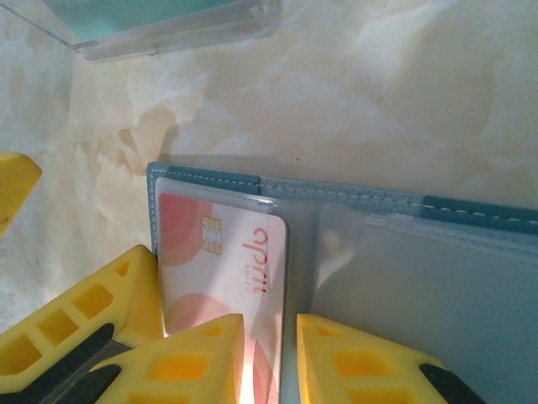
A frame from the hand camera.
Q: Measure the gap from the fingertips to the stitched blue wallet located at (471, 215). Measure in mm. Number only.
A: 59
Q: Which one, up or down in the camera frame, makes the tool point straight at the glossy red-and-white card located at (223, 261)?
A: up
Q: Please report the distance between the lens and the glossy red-and-white card located at (223, 261). Measure in mm. Number only.
A: 102
